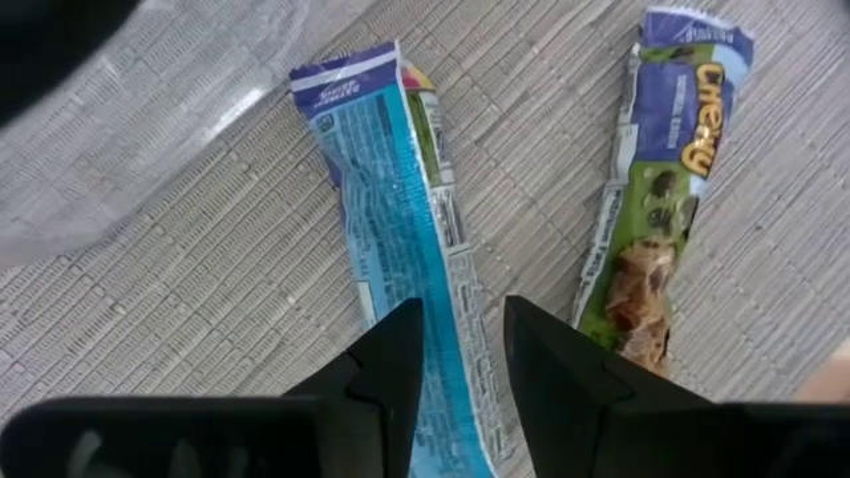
Answer false or true: the blue bar at pixel <397, 227> is to the right of the purple bar at pixel <659, 199>.
false
If I nudge the purple bar at pixel <659, 199> horizontally to increase its separation from the gripper, does it move right or left?
right
